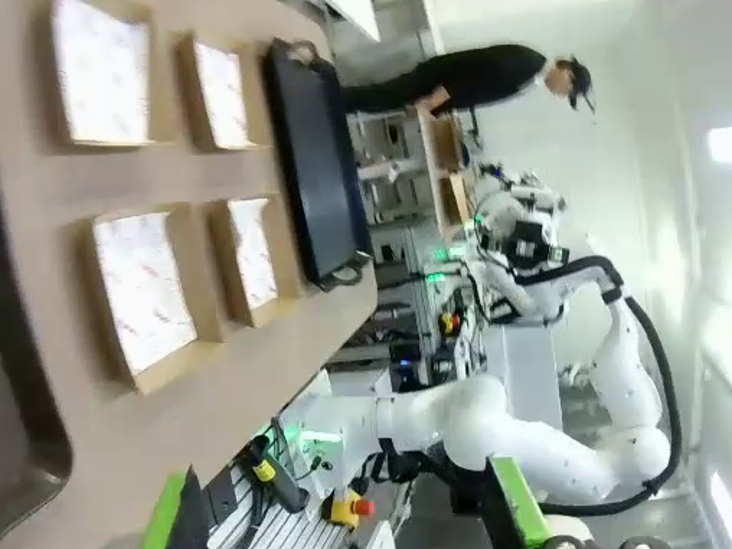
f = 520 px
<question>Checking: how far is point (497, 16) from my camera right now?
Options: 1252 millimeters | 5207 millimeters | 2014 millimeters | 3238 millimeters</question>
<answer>3238 millimeters</answer>
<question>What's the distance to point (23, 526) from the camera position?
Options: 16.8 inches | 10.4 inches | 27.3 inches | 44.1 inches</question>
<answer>10.4 inches</answer>
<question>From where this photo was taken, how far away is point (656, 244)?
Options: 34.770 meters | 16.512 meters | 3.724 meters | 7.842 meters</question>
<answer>3.724 meters</answer>
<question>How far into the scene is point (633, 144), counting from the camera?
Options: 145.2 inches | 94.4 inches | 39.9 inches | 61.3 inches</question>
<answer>145.2 inches</answer>
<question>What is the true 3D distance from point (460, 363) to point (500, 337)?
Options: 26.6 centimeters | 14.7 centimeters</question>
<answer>26.6 centimeters</answer>
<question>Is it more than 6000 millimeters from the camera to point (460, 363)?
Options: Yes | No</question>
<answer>No</answer>
